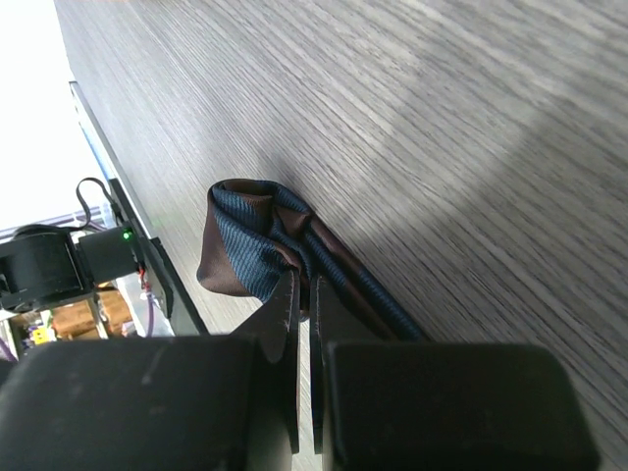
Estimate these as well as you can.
what is distance of the surface at [180, 321] to the camera
A: 90.2 centimeters B: 21.2 centimeters C: 43.7 centimeters D: 10.3 centimeters
-> C
Camera distance of the surface at [444, 201]?
A: 9.9 centimeters B: 14.5 centimeters
-> A
Compared to the surface at [567, 158], how much farther from the lens is the surface at [191, 206]?
A: 20.2 centimeters B: 177.2 centimeters C: 41.7 centimeters D: 85.9 centimeters
-> A
Find the depth of the surface at [196, 162].
A: 23.9 centimeters B: 110.2 centimeters C: 51.4 centimeters
-> A
